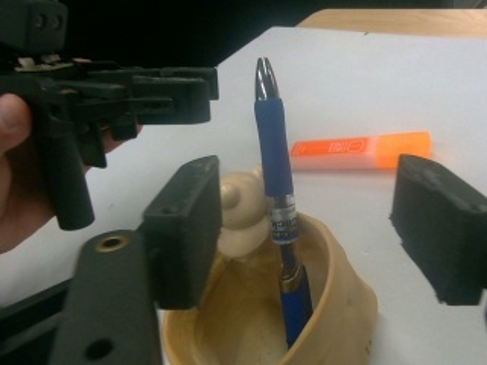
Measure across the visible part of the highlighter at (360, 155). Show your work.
Physical size ≈ 2.4 cm
Endpoints: (359, 137), (362, 168)
Size in the image = √((362 − 359)² + (168 − 137)²) = 31 px
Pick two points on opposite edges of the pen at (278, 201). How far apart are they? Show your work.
Physical size ≈ 1.0 cm
Endpoints: (268, 203), (293, 199)
Size in the image = √((293 − 268)² + (203 − 199)²) = 25 px
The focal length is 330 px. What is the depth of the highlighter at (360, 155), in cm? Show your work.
Distance = focal length × physical size ÷ size in the image = 330 × 2.4 ÷ 31 = 25.5 cm
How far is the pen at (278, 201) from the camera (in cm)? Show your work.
Distance = focal length × physical size ÷ size in the image = 330 × 1.0 ÷ 25 = 13.2 cm
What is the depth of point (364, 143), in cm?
24.9
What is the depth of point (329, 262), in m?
0.122
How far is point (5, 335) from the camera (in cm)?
6.3
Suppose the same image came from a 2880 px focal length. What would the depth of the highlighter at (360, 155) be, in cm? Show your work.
Distance = focal length × physical size ÷ size in the image = 2880 × 2.4 ÷ 31 = 223.0 cm
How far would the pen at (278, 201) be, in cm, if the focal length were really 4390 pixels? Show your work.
Distance = focal length × physical size ÷ size in the image = 4390 × 1.0 ÷ 25 = 175.6 cm
